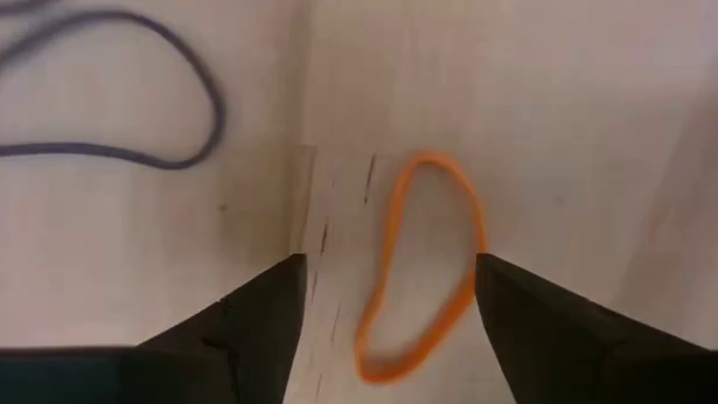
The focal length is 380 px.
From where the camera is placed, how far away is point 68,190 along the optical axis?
0.327 ft

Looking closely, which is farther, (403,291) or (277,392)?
(403,291)

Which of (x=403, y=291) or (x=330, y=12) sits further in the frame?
(x=403, y=291)

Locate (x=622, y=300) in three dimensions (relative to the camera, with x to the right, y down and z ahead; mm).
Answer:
(88, 33, 125)

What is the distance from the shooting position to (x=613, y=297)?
4.90 inches

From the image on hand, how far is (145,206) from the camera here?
103 millimetres

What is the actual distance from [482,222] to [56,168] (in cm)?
11.7

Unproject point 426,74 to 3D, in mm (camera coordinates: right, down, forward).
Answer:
(18, -33, 99)

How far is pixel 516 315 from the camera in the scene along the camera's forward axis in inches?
3.34

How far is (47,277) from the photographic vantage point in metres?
0.106

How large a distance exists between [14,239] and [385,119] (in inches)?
4.16

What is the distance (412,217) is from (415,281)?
2.1cm

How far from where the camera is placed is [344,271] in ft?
0.372

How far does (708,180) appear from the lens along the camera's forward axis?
0.114 m

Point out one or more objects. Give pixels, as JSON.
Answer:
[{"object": "orange rubber band", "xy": [422, 267]}]

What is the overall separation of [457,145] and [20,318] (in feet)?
0.441

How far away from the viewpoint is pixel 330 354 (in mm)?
122
